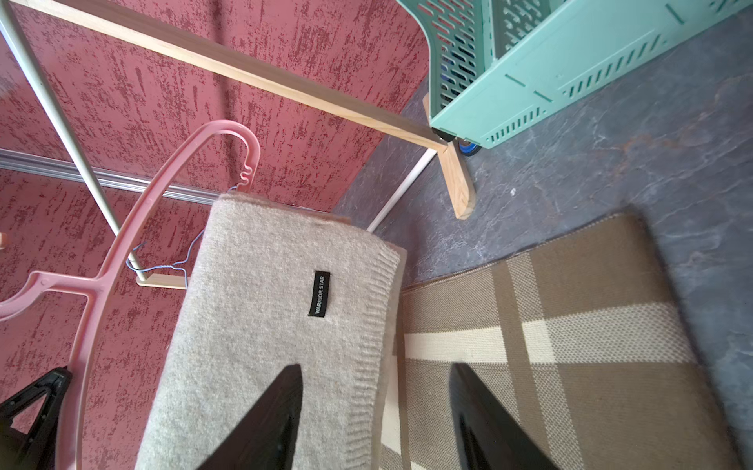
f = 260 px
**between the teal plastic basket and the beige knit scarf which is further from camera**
the beige knit scarf

